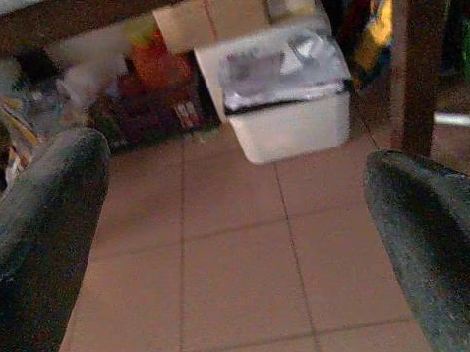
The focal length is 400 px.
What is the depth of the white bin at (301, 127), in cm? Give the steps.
Physical size ≈ 29.1 cm
Opposite edges: (239, 141), (348, 118)
Size in the image = sqrt((348 - 239)^2 + (141 - 118)^2) = 111 px
Depth = focal length * physical size / size in the image = 400 * 29.1 / 111 = 104.9 cm
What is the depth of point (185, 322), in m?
0.89
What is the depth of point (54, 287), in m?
0.07
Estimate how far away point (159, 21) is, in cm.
109.4
